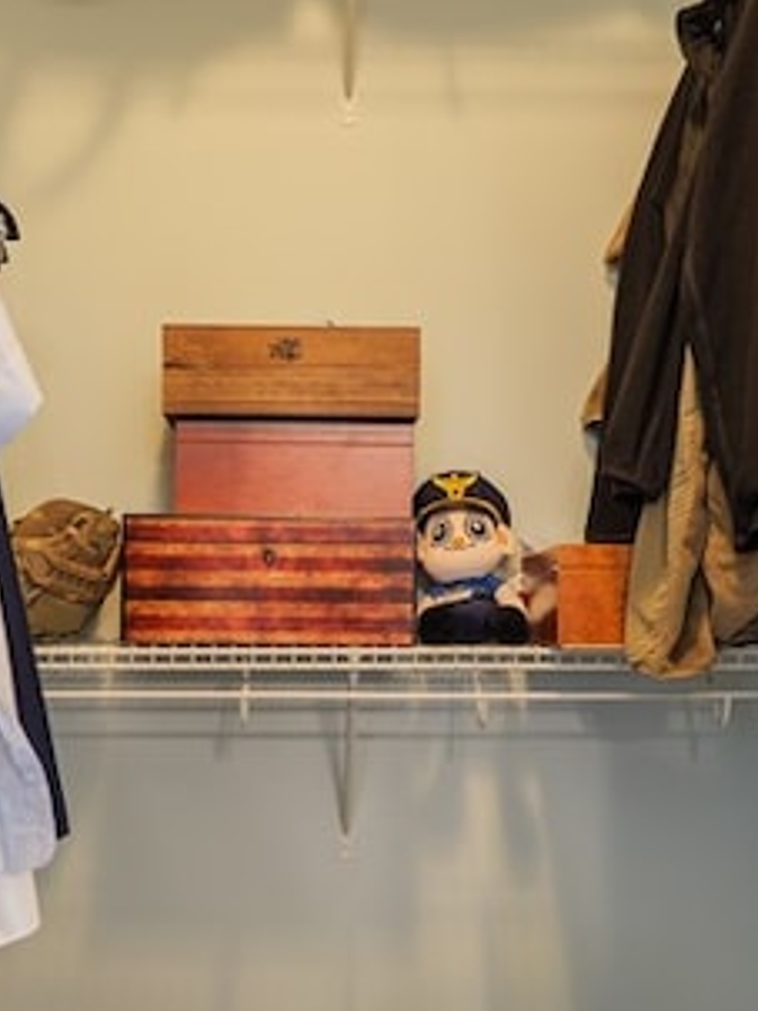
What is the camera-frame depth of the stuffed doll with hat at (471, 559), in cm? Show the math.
Edge pixels: (468, 471), (474, 646)
True span parallel to the image plane ≈ 22.3 cm
Span in pixels = √((474 − 468)² + (646 − 471)²) = 175 px
Focal length ≈ 1650 px
Depth = focal length × true span / span in pixels = 1650 × 22.3 / 175 = 210.3 cm
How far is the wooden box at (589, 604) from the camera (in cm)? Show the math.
Edge pixels: (592, 544), (592, 651)
True span parallel to the image plane ≈ 12.9 cm
Span in pixels = 651 − 544 = 107 px
Depth = focal length × true span / span in pixels = 1650 × 12.9 / 107 = 198.9 cm
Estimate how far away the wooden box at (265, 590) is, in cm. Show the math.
Edge pixels: (119, 581), (413, 586)
True span parallel to the image plane ≈ 35.3 cm
Span in pixels = √((413 − 119)² + (586 − 581)²) = 294 px
Depth = focal length × true span / span in pixels = 1650 × 35.3 / 294 = 198.1 cm
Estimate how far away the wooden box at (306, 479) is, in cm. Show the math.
Edge pixels: (167, 470), (415, 474)
True span parallel to the image plane ≈ 30.0 cm
Span in pixels = √((415 − 167)² + (474 − 470)²) = 248 px
Depth = focal length × true span / span in pixels = 1650 × 30.0 / 248 = 199.6 cm
